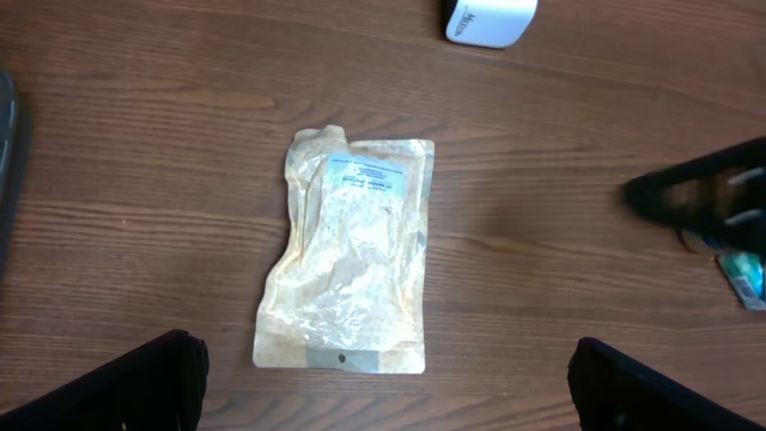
With this view, which vertical direction should the gripper go to avoid bumping into the white barcode scanner?
Answer:
down
Determine whether the gripper fingers lie to the left or right of the white barcode scanner in image coordinates.
Answer:
left
Which way — left or right — should the gripper slide to line up with the pale pouch?
Answer:
left
Should the white barcode scanner go down or up in the frame in order to reach the pale pouch?
Answer:
down
